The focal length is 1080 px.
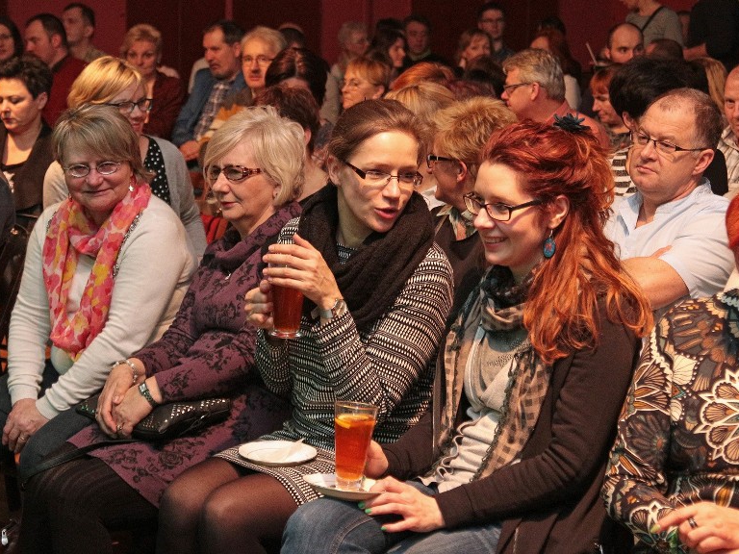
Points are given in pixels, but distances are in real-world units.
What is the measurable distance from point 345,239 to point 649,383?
1.04 meters

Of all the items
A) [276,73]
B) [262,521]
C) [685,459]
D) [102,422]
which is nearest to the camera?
[685,459]

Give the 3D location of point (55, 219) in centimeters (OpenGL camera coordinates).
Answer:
(-106, 19, -365)

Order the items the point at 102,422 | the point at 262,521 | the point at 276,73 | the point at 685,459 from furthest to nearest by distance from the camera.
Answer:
the point at 276,73, the point at 102,422, the point at 262,521, the point at 685,459

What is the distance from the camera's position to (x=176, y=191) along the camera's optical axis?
14.4 ft

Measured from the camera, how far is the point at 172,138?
747 centimetres

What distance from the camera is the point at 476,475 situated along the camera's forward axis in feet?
7.96

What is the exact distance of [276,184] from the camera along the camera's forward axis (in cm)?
337

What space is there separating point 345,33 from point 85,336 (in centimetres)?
715

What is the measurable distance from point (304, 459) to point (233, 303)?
0.67 meters

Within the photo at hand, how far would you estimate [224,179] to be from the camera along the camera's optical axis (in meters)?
3.34

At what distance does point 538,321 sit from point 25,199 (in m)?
3.28

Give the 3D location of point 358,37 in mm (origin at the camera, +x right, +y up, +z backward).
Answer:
(-102, 2220, -10023)

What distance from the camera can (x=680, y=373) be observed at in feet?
6.91

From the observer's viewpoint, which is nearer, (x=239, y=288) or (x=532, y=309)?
(x=532, y=309)

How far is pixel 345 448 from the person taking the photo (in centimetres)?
230

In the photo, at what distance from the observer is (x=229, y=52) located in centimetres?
763

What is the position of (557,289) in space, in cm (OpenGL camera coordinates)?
(40, -3, -232)

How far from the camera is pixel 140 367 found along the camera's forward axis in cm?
322

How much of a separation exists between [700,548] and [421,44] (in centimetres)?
829

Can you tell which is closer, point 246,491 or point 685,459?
point 685,459

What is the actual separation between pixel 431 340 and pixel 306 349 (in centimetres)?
34

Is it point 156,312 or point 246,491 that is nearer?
point 246,491
